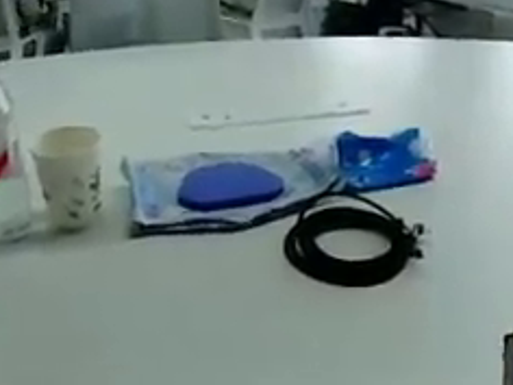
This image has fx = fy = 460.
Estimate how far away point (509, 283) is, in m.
0.332
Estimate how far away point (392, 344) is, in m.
0.287
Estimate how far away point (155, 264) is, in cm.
37.4
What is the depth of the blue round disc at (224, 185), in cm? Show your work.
True size ≈ 10.6 cm
Opposite edges: (180, 191), (281, 179)
Apparent size = √((281 − 180)² + (191 − 179)²) = 102 px
Depth = focal length × true size ÷ apparent size = 460 × 10.6 ÷ 102 = 47.8 cm
